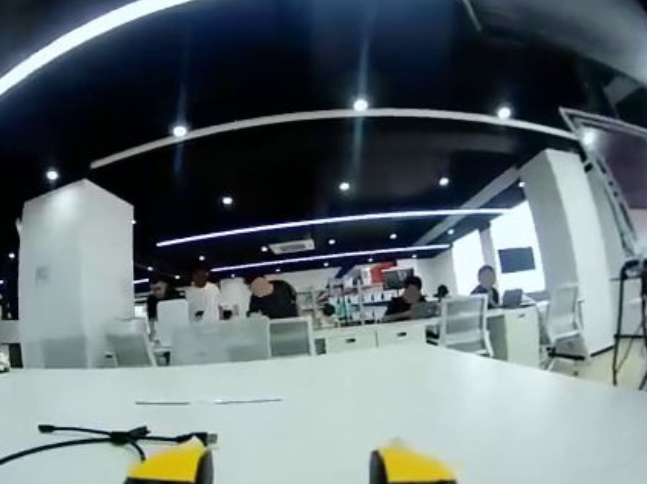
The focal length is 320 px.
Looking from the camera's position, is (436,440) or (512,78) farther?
(512,78)

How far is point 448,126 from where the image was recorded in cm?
351.9

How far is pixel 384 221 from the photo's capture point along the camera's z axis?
5707 mm

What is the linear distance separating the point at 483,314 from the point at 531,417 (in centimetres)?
249.4

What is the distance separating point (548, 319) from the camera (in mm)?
2442

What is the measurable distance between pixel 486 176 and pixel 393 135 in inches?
84.54

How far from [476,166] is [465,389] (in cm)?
476.2

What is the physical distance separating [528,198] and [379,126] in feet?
7.613

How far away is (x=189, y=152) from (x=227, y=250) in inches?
112.82

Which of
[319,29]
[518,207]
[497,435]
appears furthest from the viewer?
[518,207]

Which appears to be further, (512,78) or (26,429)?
(512,78)

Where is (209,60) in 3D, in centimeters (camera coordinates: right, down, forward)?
(-85.7, -152.0, 221.1)

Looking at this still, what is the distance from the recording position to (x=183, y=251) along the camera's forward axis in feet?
19.106

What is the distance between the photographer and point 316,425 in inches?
14.18

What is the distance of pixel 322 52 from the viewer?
2365mm

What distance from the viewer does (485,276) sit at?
3.525 meters

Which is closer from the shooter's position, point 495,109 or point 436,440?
point 436,440

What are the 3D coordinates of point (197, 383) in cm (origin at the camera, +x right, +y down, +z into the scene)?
(-31.0, 34.4, 69.4)

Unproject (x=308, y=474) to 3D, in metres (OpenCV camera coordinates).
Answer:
(-0.008, 0.198, 0.225)

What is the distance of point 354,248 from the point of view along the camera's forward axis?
5.739m

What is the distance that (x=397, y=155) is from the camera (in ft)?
13.596

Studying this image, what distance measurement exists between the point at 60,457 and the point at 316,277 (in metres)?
5.493

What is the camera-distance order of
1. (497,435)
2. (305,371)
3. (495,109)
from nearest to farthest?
(497,435), (305,371), (495,109)
